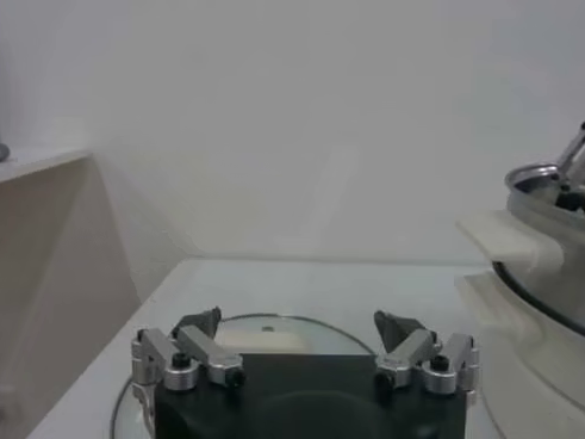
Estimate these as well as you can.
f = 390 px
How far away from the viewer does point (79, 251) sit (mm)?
756 millimetres.

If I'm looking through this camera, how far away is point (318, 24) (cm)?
58.3 centimetres.

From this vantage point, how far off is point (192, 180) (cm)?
68.5 centimetres.

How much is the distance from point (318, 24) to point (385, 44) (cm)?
10.3 centimetres.

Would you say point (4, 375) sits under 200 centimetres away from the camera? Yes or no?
Yes.

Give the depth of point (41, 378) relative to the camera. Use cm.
87.4 centimetres.

